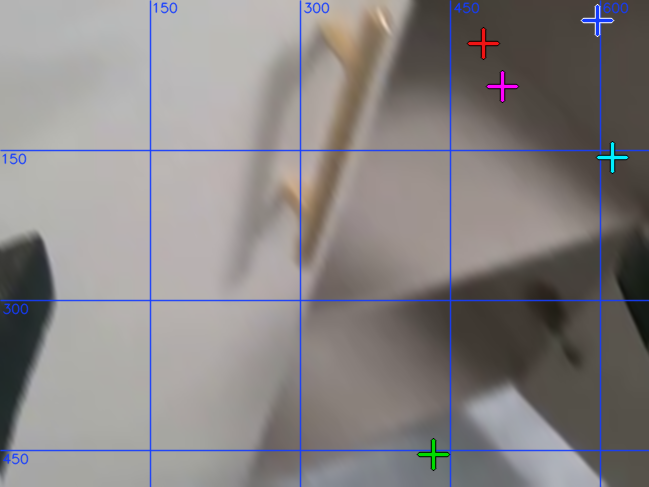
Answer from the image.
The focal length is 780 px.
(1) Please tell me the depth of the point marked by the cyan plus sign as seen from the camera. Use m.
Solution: 0.733m
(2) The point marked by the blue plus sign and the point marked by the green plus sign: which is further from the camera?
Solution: the point marked by the green plus sign
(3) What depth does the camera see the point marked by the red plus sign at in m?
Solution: 0.770m
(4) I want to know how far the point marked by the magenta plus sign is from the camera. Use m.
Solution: 0.749m
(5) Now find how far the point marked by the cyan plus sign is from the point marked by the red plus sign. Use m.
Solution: 0.164m
